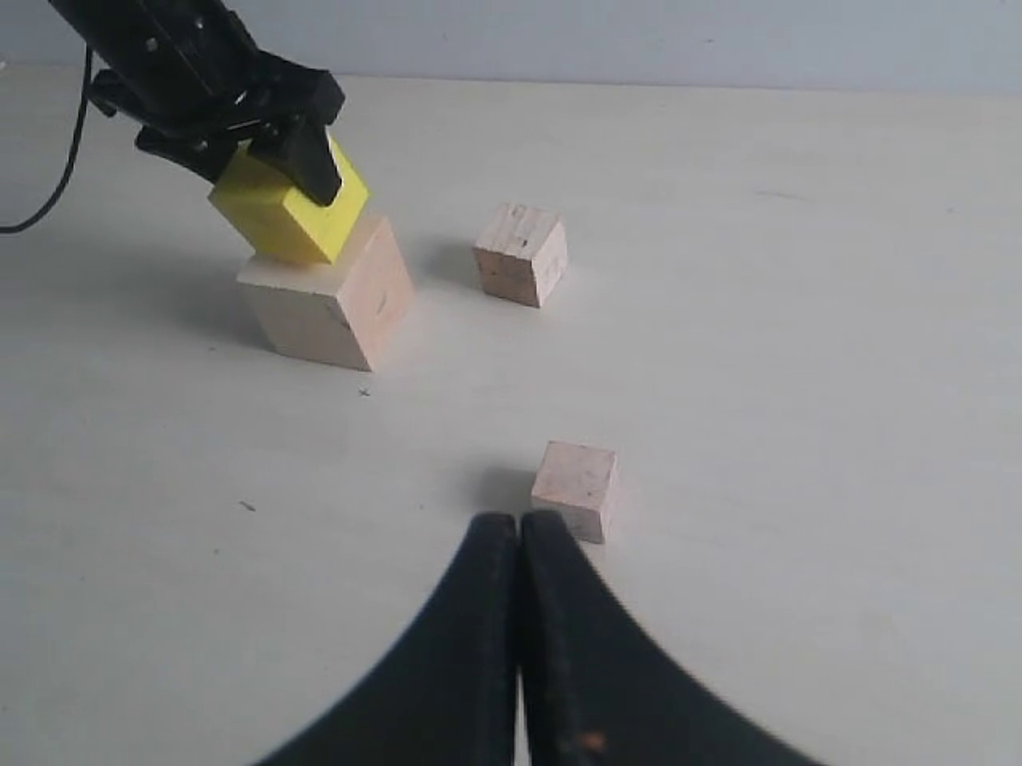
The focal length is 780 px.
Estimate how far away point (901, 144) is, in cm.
61.9
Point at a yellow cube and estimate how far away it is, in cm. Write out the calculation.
Pixel: (253, 195)
Edge pixels: (231, 163), (354, 224)
Span in pixels = √((354 − 231)² + (224 − 163)²) = 137 px
Actual span ≈ 8.3 cm
Distance from the camera = focal length × actual span / span in pixels = 780 × 8.3 / 137 = 47.3 cm
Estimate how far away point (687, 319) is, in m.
0.543
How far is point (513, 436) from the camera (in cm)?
50.6
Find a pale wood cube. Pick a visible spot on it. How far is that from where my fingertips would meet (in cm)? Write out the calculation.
Where the fingertips would meet: at (519, 573), depth ≈ 12.0 cm
Pale wood cube: at (522, 246), depth ≈ 54.5 cm
Ahead = object depth − fingertip depth = 54.5 − 12.0 = 42.5 cm
Right of the fingertips ≈ 0.8 cm
Down from the fingertips ≈ -10.7 cm
Straight-line distance = √(ahead² + right² + down²) = √(42.5² + 0.8² + (-10.7)²) = 43.8 cm
